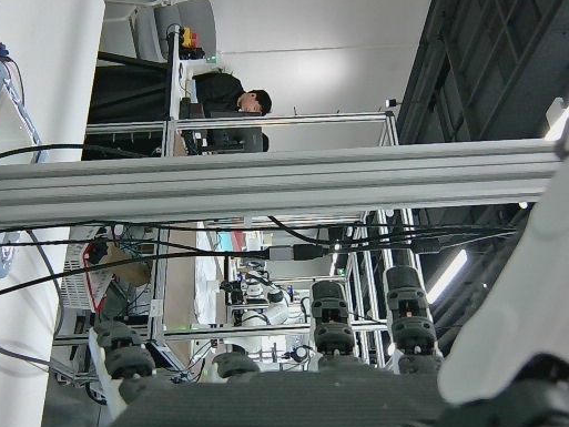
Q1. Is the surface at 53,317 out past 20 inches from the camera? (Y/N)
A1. Y.

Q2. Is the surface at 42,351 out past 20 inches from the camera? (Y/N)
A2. Y.

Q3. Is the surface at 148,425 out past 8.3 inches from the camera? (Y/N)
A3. N.

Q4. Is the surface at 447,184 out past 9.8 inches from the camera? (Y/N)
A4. Y.

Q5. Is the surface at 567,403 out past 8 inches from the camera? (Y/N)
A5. N.

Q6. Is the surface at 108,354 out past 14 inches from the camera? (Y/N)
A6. N.

